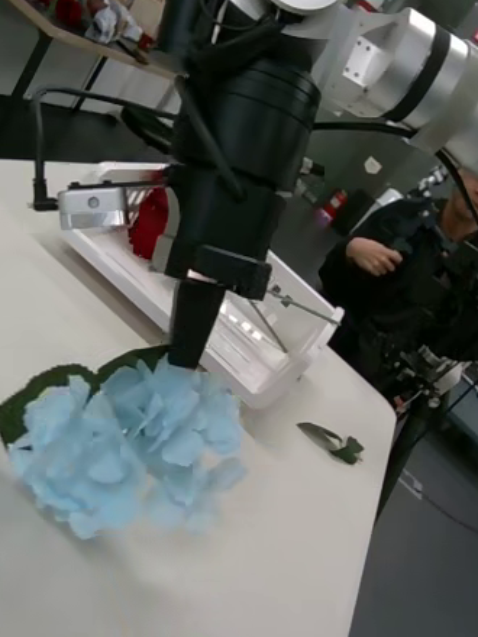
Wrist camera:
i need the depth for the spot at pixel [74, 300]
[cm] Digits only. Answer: 68.8
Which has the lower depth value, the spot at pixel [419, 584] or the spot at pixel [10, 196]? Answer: spot at pixel [10, 196]
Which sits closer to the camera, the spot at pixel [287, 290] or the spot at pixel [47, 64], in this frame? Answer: spot at pixel [287, 290]
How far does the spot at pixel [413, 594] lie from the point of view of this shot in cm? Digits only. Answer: 203.5
